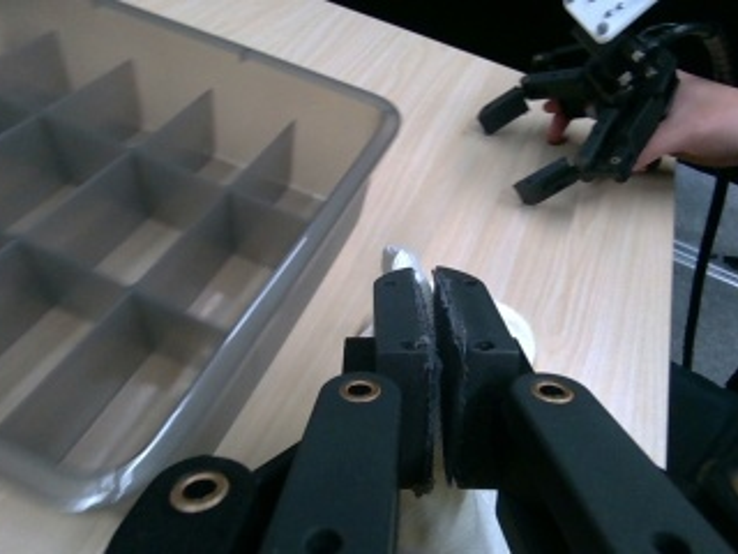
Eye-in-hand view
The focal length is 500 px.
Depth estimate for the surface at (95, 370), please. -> 0.210 meters
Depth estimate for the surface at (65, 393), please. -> 0.198 meters
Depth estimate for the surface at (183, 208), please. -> 0.282 meters
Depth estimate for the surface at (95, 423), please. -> 0.225 meters
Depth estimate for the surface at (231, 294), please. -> 0.277 meters
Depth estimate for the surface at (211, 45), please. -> 0.295 meters
